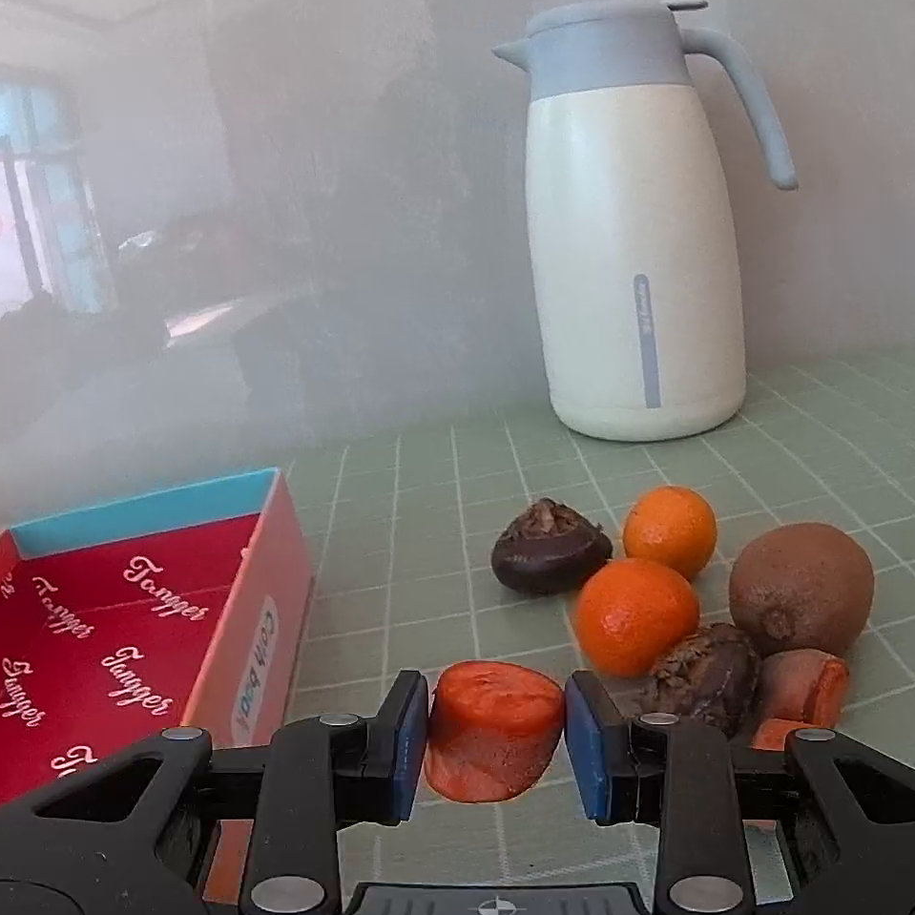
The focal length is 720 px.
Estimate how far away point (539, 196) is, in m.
0.38
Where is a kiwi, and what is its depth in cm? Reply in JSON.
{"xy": [801, 589], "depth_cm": 20.8}
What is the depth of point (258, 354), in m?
0.49
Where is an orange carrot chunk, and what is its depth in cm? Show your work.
Pixel: (494, 741)
Endpoints: (485, 803), (504, 663)
Size in pixels = √((504 - 485)² + (803 - 663)²) = 141 px
Real size ≈ 2.7 cm
Distance from the camera = focal length × real size / size in pixels = 720 × 2.7 / 141 = 13.8 cm
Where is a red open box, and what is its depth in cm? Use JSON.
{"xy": [51, 670], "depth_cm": 28.9}
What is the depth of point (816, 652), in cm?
19.4
